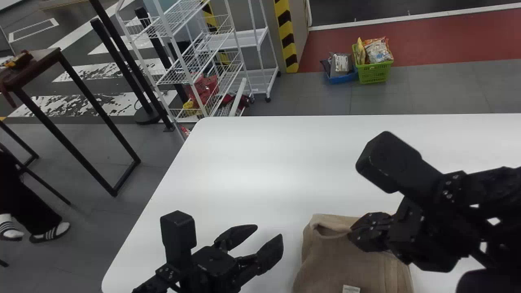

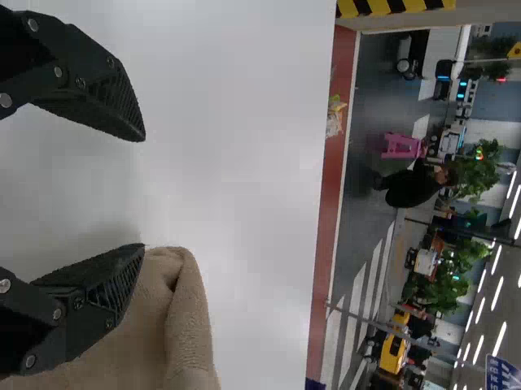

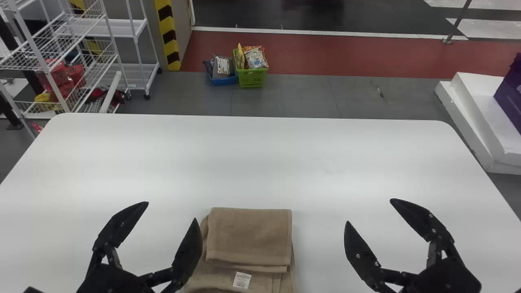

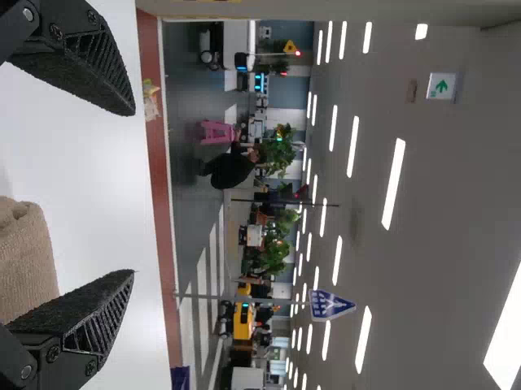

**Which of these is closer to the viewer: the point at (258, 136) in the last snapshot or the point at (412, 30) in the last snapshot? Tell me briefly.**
The point at (412, 30) in the last snapshot is in front.

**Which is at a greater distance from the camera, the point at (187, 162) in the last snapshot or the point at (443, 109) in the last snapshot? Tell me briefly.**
The point at (187, 162) in the last snapshot is further away.

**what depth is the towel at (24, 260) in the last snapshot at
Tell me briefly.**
Roughly 237 mm from the viewpoint.

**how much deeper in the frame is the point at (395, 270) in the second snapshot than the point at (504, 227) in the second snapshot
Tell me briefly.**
About 2085 mm further away.

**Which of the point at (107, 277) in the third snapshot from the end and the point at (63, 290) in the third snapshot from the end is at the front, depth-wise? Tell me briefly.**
The point at (63, 290) in the third snapshot from the end, it seems.

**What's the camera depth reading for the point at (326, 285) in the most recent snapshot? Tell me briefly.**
Maybe 8805 mm.

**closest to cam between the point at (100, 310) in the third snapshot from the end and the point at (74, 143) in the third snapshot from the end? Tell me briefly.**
I'd say the point at (100, 310) in the third snapshot from the end.

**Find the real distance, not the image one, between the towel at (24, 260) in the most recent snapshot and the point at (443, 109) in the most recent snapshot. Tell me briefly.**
It comes to 3648 mm.

